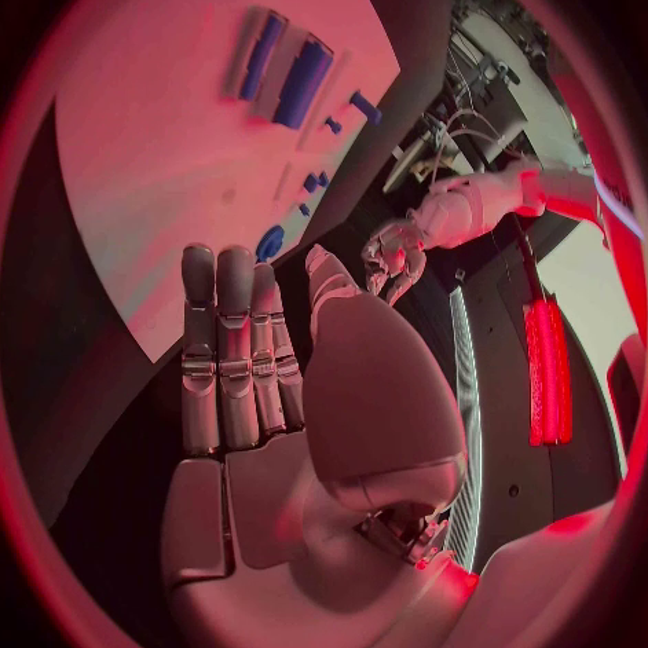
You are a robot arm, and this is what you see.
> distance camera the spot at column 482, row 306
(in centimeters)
Roughly 209.4 centimeters.
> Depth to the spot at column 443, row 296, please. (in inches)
Around 101.9 inches.
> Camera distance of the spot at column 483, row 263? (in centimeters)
Maybe 237.7 centimeters.
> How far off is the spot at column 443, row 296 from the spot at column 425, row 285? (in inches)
About 24.6 inches.
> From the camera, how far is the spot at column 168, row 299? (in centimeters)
Somewhere near 17.4 centimeters.
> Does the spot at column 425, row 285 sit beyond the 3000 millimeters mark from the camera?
no
